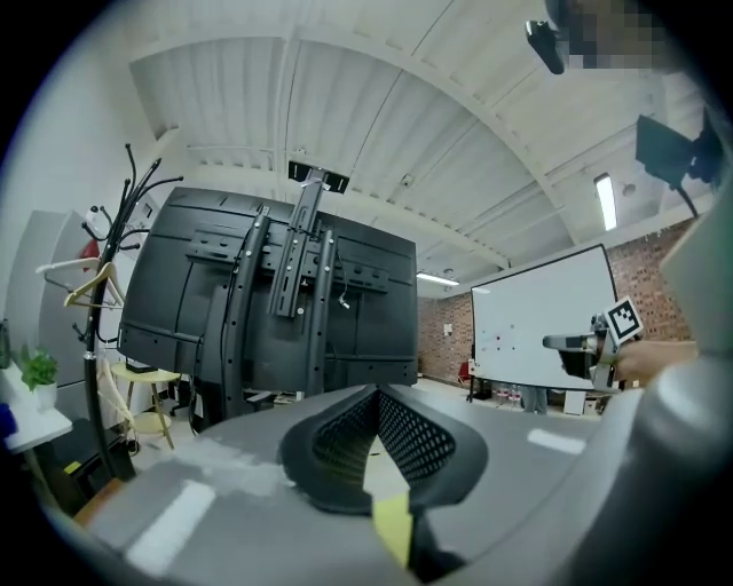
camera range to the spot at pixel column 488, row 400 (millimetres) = 2584
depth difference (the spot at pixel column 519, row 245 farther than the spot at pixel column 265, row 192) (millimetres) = 589
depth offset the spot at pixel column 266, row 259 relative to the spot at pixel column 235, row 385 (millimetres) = 136
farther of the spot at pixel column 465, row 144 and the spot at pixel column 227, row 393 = spot at pixel column 465, row 144
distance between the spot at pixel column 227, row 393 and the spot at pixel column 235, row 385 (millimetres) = 27
